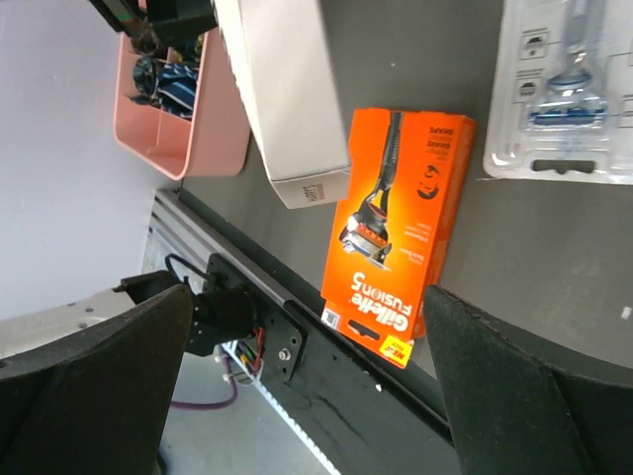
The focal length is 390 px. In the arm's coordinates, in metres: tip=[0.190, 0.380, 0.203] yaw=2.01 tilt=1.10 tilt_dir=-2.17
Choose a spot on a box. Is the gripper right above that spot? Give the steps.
Box: pixel (394, 220)
Going straight down, the gripper lands at: (489, 270)
Offset right in the picture ≈ -0.067 m
Offset up in the picture ≈ 0.038 m
Picture right, in the arm's axes = (cos(yaw), sin(yaw)) = (cos(2.01), sin(2.01)) = (-0.425, 0.905)
Picture up, in the arm's axes = (-sin(yaw), cos(yaw)) = (-0.905, -0.425)
Move = offset right × picture right + offset up × picture up = -0.067 × (-0.425, 0.905) + 0.038 × (-0.905, -0.425) = (-0.006, -0.077) m
New position = tip + move = (0.190, 0.380) + (-0.006, -0.077) = (0.184, 0.303) m
Length of the move = √((-0.006)² + (-0.077)²) = 0.077 m
Lined up (within 0.02 m)? 0.077 ≥ 0.02, so no
